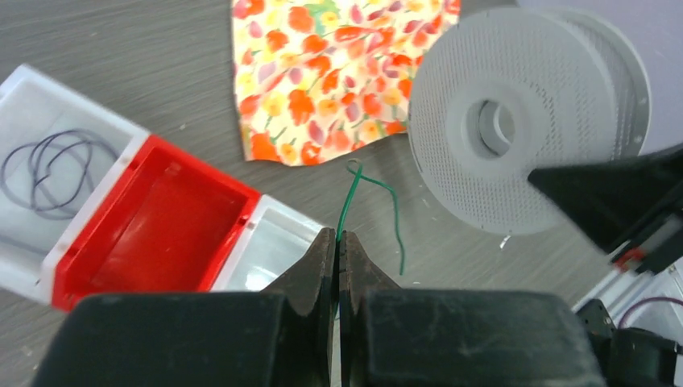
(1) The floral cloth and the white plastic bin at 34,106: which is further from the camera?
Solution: Comparing how far the floral cloth and the white plastic bin at 34,106 are from the camera, the farther is the floral cloth.
